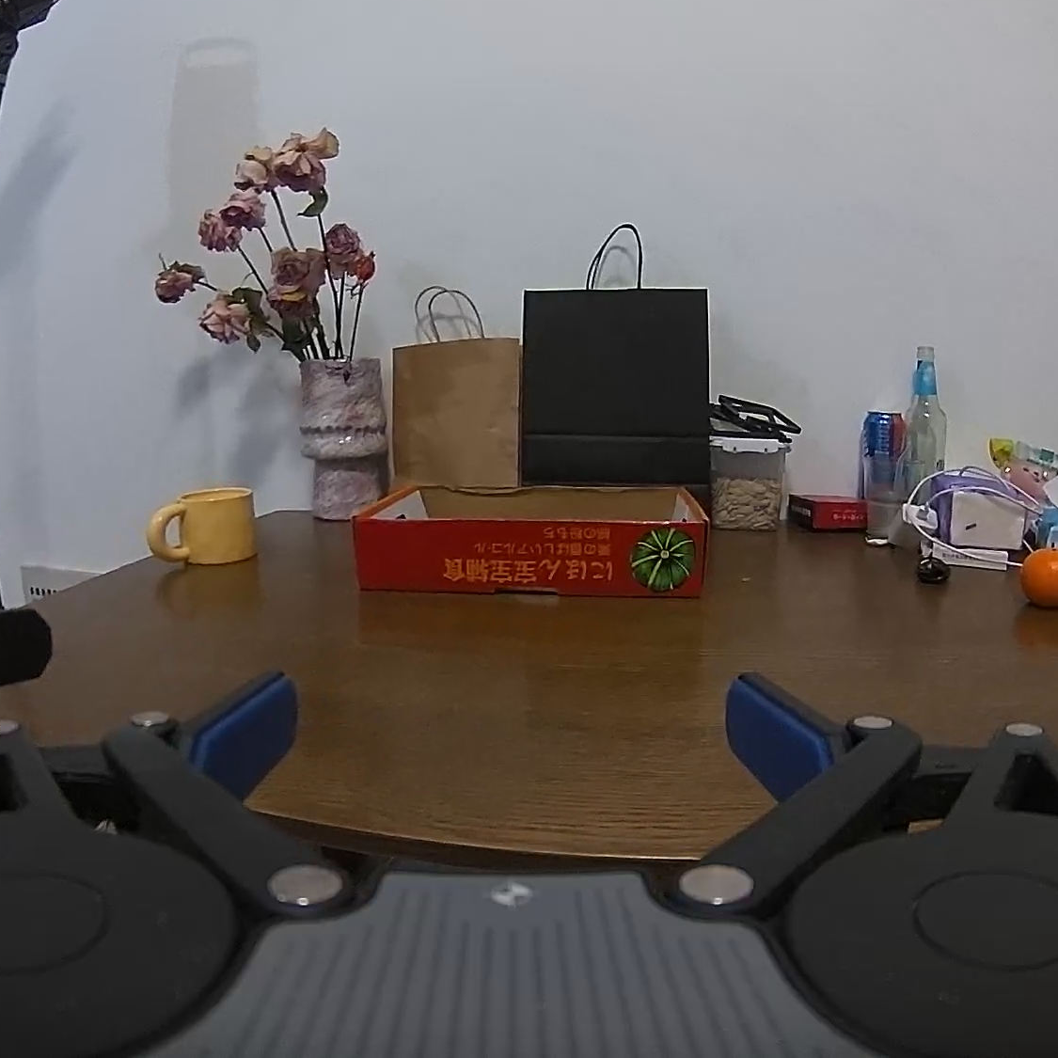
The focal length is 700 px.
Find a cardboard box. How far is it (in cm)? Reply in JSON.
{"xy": [561, 542], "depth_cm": 62.7}
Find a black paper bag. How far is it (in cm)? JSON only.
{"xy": [614, 363], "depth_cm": 91.1}
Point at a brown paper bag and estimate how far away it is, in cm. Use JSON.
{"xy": [452, 389], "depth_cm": 101.2}
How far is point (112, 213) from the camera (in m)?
1.146
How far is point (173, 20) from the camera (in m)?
1.051
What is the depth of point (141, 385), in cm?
119.1
